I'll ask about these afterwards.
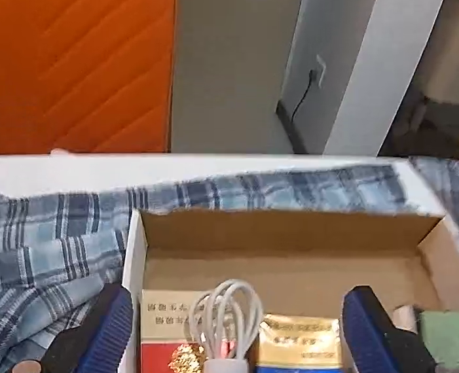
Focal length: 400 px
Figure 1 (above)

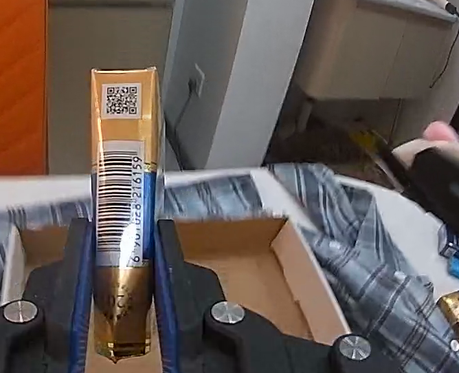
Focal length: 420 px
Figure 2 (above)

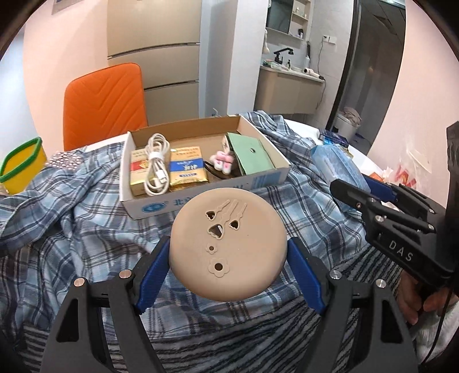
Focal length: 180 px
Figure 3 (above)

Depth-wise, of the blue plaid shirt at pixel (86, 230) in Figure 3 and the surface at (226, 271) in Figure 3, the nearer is the surface at (226, 271) in Figure 3.
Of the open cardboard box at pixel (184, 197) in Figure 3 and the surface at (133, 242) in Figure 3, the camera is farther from the open cardboard box at pixel (184, 197) in Figure 3.
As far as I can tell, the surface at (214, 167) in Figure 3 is 25.4 centimeters from the camera.
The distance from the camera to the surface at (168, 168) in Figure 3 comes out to 25.1 centimeters.
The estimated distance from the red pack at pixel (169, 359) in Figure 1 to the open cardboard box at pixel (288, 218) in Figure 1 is 12.5 centimeters.
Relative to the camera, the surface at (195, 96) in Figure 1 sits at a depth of 102.6 centimeters.
